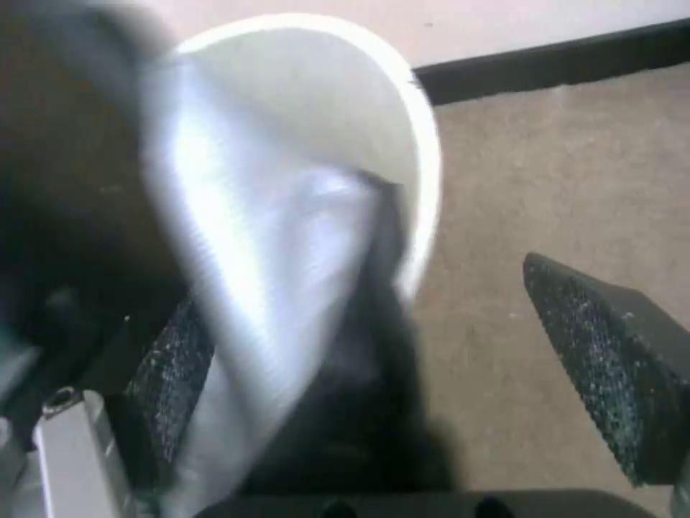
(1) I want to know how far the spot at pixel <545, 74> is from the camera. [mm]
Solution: Estimated at 521 millimeters.
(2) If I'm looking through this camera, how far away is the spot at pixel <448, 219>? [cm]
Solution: Somewhere near 47.5 centimeters.
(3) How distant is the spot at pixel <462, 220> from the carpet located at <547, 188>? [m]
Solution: Somewhere around 0.122 meters.
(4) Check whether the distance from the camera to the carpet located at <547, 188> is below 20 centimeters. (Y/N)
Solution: N
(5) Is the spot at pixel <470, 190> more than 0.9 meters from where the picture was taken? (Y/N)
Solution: N
